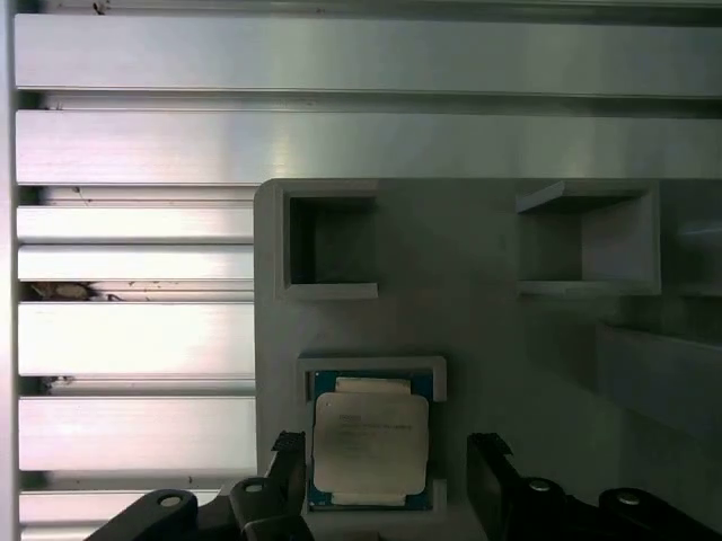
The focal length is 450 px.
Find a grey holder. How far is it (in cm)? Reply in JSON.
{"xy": [588, 231], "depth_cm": 17.8}
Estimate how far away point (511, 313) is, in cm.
18.4
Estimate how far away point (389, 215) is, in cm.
18.2
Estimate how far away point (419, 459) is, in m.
0.169
